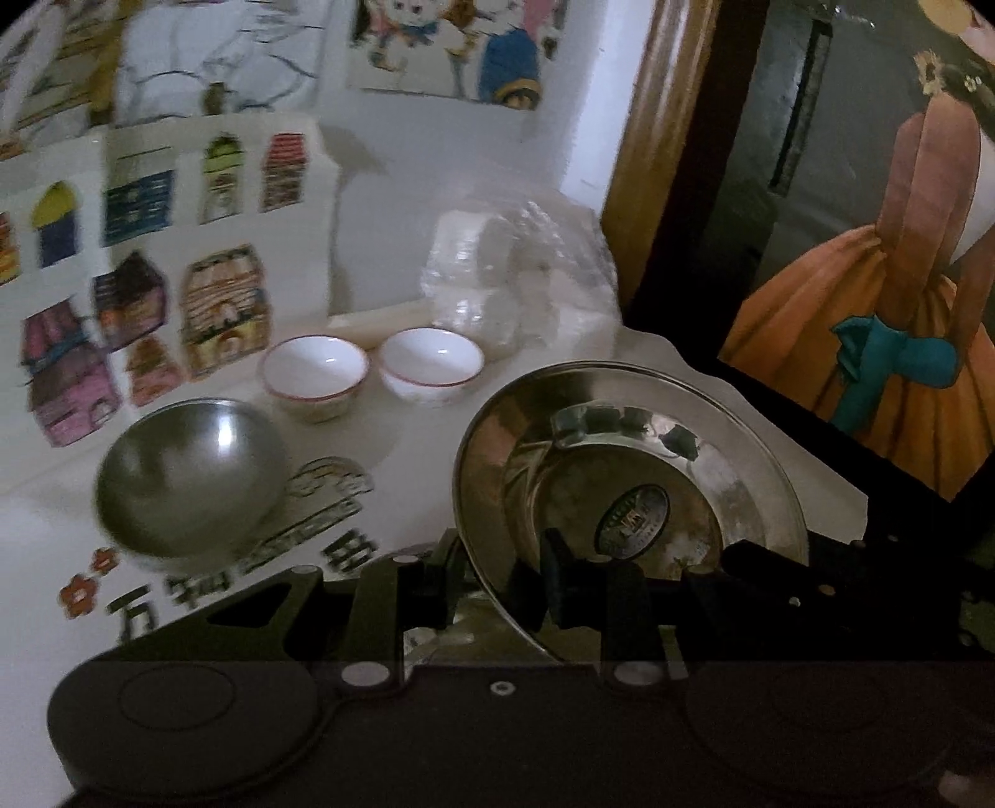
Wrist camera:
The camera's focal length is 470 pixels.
**Question:** Looking at the gripper camera image, is the small bowl seen at [426, 366] wider than 130 millimeters?
**Answer:** Nope

**Question:** To get the steel bowl seen at [185, 486] over to the small bowl seen at [426, 366], would it have to move closer to the camera or farther from the camera?
**Answer:** Farther

**Question:** Should the steel bowl seen at [185, 486] be slid right or left to be centred horizontally, assuming the camera doesn't move?
**Answer:** Right

